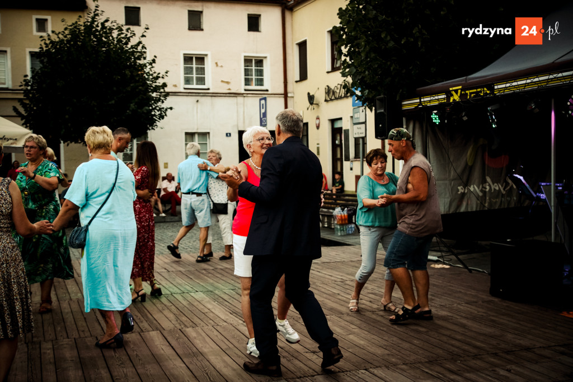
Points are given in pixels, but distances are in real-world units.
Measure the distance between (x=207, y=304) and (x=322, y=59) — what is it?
18749mm

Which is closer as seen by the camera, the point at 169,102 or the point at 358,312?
the point at 358,312

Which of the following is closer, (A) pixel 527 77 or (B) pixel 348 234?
(A) pixel 527 77

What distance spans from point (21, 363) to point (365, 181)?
374 centimetres

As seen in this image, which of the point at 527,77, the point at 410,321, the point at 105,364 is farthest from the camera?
the point at 527,77

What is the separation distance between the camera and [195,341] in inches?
217

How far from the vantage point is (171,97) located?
85.5ft

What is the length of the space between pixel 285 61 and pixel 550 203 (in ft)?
67.1

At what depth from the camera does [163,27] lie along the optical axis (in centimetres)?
2562

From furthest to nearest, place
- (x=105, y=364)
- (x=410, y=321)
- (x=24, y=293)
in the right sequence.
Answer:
1. (x=410, y=321)
2. (x=105, y=364)
3. (x=24, y=293)

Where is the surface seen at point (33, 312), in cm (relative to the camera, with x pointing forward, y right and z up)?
(683, -286, -137)

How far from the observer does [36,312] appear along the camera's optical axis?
674 cm

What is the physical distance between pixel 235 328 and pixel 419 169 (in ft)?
7.92

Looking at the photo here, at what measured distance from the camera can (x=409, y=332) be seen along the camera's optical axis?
19.1 ft

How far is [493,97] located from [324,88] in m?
16.5

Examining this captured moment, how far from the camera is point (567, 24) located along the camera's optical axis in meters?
8.53

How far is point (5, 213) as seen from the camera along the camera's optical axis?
13.5 ft

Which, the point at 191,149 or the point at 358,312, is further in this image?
the point at 191,149

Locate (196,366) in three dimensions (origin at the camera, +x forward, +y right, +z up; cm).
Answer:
(482, -72, -140)

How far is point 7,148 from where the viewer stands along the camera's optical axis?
520 inches

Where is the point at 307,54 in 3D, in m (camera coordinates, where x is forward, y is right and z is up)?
(25.80, 0.90, 5.84)

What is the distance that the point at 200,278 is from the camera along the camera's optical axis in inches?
351

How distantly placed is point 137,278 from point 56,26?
20219 millimetres
